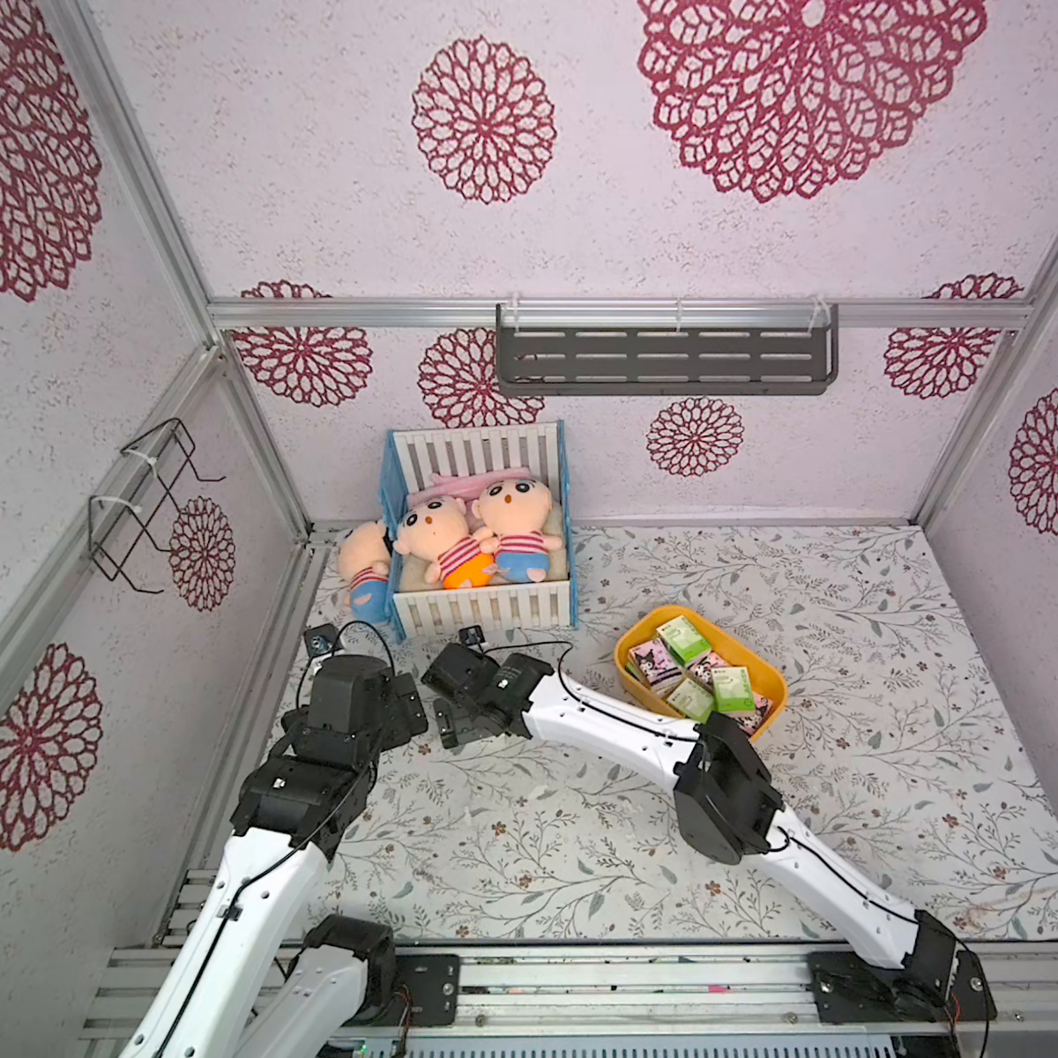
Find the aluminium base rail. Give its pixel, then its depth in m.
(510, 991), 0.770 m
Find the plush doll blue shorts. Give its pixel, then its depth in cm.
(513, 515), 105.0 cm
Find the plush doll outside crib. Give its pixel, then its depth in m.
(362, 557), 1.083 m
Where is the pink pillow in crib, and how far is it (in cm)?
(465, 488), 115.3 cm
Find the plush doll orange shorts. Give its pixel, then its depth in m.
(461, 555), 1.047 m
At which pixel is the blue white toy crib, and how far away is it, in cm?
(414, 452), 111.3 cm
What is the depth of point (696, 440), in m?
1.16
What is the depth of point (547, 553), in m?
1.07
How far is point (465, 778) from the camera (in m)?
0.92
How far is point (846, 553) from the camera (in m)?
1.20
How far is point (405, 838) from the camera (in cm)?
87.4
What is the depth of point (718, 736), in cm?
61.3
